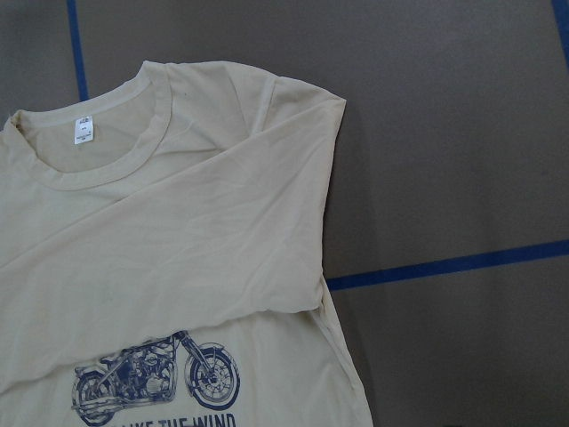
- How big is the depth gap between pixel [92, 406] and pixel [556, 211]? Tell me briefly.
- About 9.8 cm.
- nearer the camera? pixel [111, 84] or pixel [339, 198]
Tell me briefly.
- pixel [339, 198]
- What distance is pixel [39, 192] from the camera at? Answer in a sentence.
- It's roughly 40.6 cm from the lens.
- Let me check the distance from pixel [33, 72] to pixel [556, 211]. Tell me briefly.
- 48.2 cm or so.
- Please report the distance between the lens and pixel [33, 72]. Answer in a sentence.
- The depth is 41.5 cm.
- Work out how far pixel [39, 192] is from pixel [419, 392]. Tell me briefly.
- Approximately 38.8 cm.
